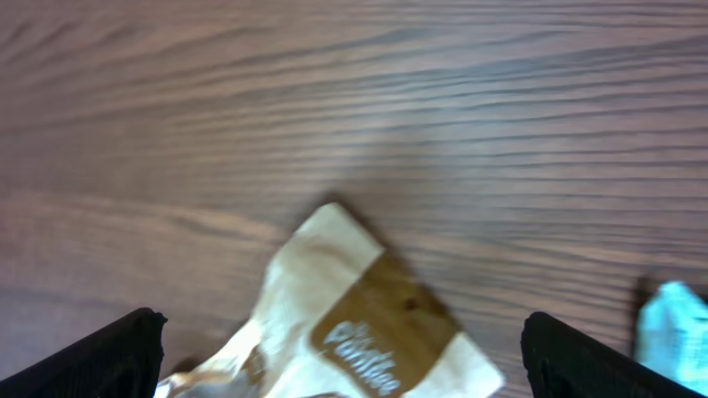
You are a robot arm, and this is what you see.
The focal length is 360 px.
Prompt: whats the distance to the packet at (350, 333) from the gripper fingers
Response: Around 10.6 cm.

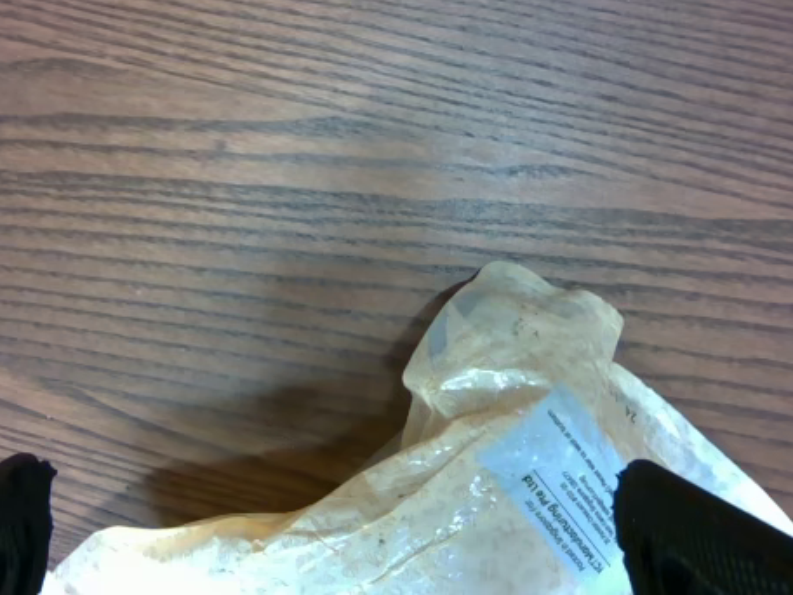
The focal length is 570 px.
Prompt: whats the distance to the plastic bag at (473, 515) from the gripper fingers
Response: Around 7.2 cm.

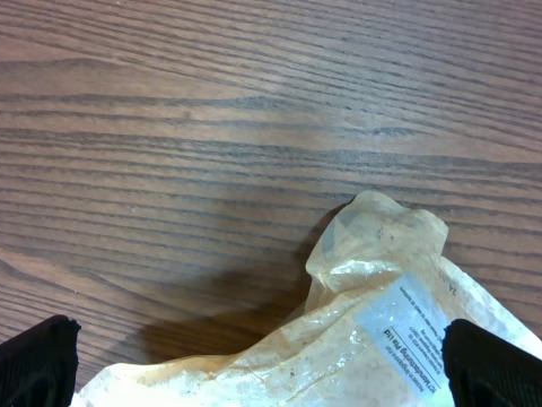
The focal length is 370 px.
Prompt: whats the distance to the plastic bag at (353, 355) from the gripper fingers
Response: Around 6.9 cm.

